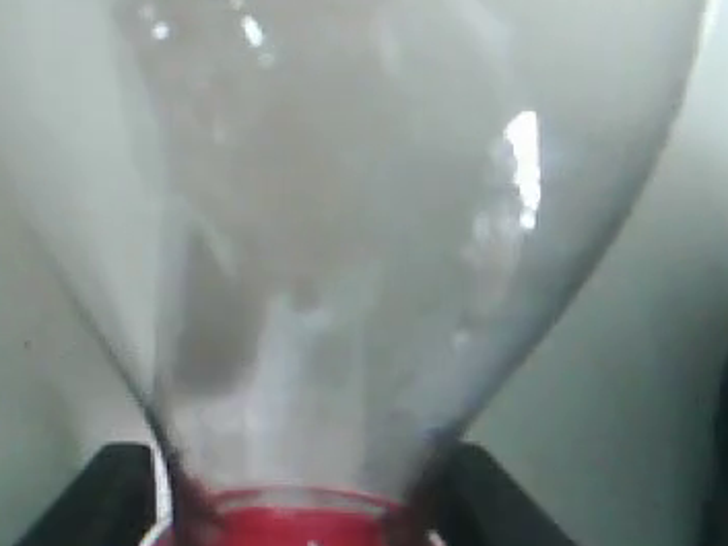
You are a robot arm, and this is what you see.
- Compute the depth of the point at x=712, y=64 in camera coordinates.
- Close to 0.177 metres.
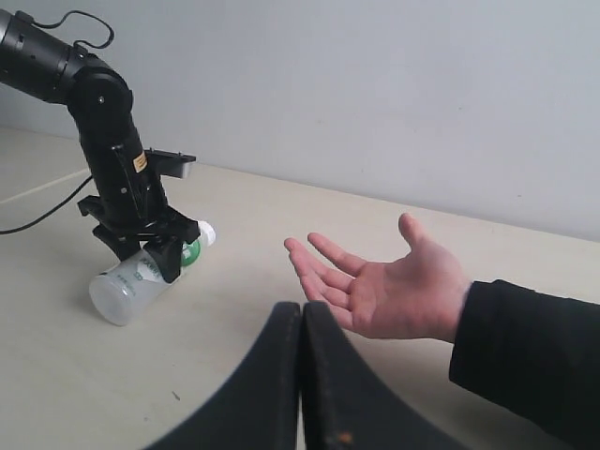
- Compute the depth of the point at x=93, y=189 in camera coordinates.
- Close to 0.915 metres.
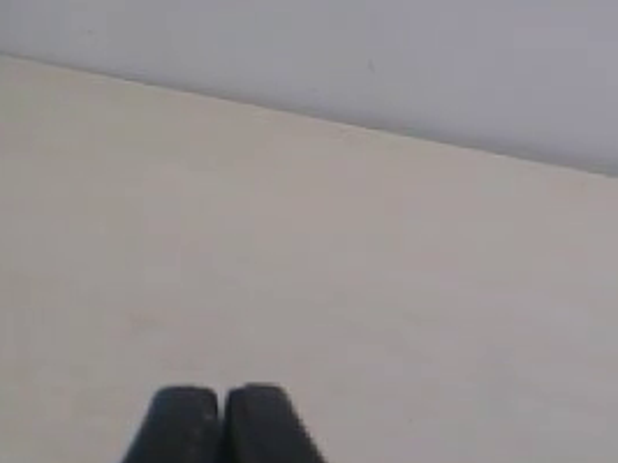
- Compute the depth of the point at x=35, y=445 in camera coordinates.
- Close to 0.527 metres.
